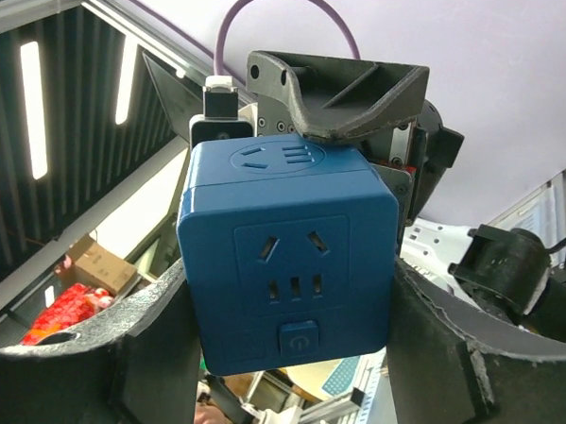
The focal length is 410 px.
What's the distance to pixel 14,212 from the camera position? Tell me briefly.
The estimated depth of pixel 14,212 from the camera is 3.57m.
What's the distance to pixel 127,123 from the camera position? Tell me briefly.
The estimated depth of pixel 127,123 from the camera is 4.03m.
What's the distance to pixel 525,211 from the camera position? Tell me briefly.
The estimated depth of pixel 525,211 from the camera is 0.66m.
